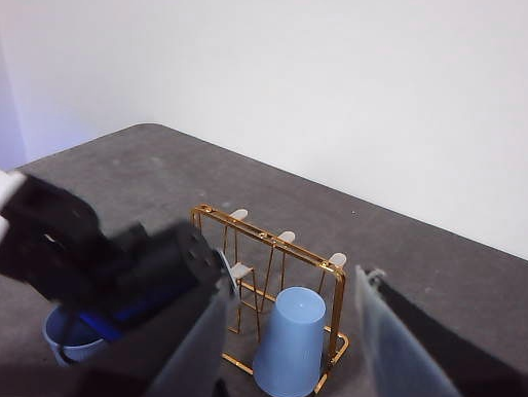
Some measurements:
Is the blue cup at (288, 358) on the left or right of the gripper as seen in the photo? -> left
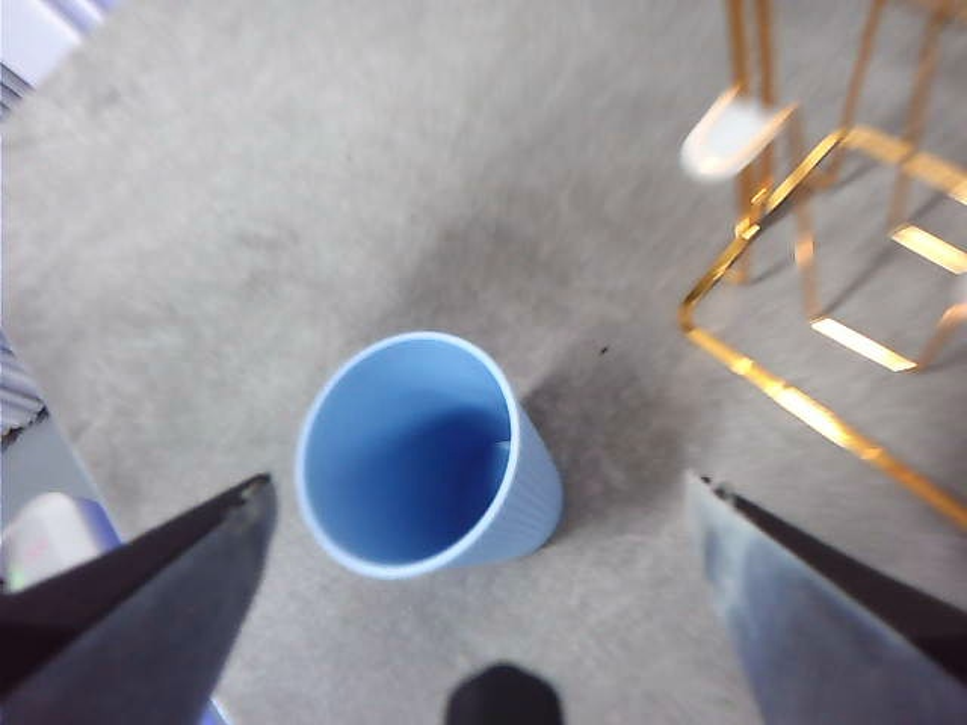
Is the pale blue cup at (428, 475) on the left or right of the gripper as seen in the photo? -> left
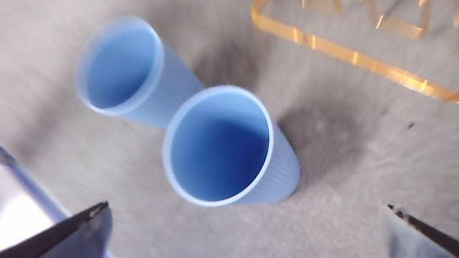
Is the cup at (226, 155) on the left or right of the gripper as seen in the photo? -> left
